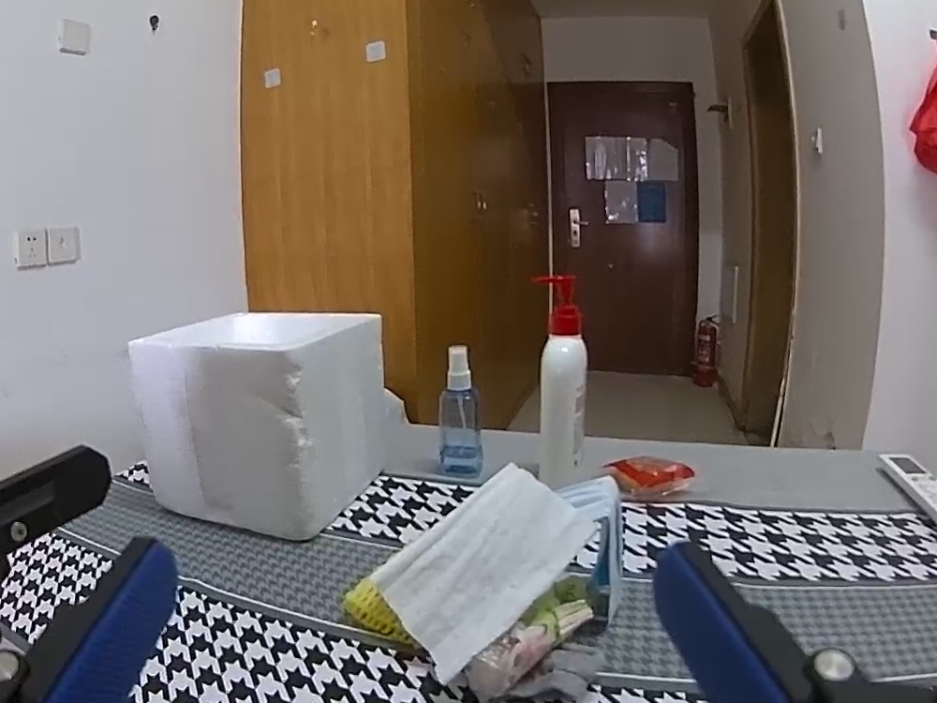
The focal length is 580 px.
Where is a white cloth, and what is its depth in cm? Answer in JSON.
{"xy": [468, 579], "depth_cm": 31.2}
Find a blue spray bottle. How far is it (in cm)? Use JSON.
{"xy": [457, 405], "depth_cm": 55.9}
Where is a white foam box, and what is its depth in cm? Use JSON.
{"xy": [264, 413], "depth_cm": 42.6}
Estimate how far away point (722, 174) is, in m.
3.203
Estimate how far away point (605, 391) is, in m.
3.456
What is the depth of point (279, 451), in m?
0.430
